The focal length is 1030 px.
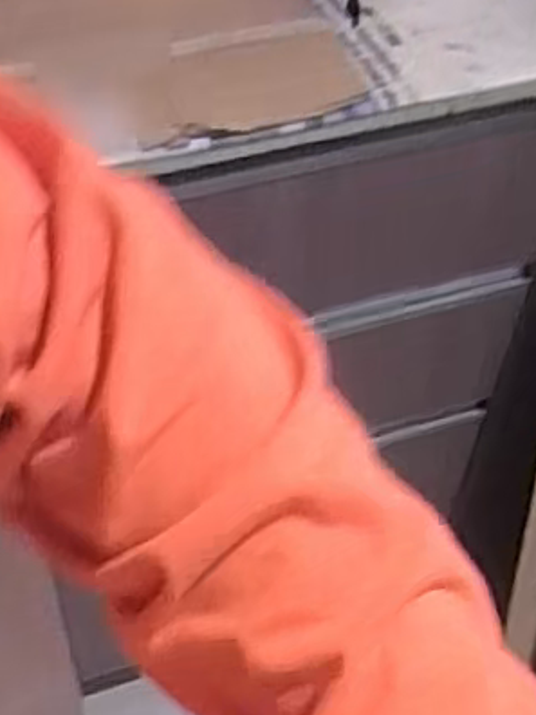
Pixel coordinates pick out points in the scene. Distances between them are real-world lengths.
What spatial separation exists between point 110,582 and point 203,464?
4.1 cm

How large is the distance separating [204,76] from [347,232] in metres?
0.192

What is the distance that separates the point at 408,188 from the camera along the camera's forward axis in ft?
2.847

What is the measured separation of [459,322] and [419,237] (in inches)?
5.55

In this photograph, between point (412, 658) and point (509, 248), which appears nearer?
point (412, 658)

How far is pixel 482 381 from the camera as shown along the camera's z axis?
1.115 m

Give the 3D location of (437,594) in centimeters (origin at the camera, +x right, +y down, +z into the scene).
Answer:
(3.9, 5.5, 23.6)

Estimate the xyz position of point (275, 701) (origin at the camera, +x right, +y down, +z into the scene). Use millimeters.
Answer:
(2, 80, 234)

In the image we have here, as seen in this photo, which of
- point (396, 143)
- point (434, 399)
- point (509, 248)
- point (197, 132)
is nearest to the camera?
point (197, 132)

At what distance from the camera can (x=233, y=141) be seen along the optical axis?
74.2 cm

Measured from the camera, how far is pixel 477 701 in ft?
0.752

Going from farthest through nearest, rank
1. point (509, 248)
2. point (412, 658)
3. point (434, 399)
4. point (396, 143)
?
1. point (434, 399)
2. point (509, 248)
3. point (396, 143)
4. point (412, 658)

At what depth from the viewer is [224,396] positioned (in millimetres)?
237

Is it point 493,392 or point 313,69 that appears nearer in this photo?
point 313,69

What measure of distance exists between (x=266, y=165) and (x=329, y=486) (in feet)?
1.897

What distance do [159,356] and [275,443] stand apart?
0.033m

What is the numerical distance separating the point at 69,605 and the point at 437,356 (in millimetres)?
548

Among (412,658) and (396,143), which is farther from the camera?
(396,143)

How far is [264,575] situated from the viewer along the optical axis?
23.0cm

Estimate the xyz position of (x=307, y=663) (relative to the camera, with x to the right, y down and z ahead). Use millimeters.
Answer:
(9, 68, 226)

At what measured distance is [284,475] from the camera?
228 mm

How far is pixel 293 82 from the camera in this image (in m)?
0.779

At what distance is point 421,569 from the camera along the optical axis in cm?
23.5
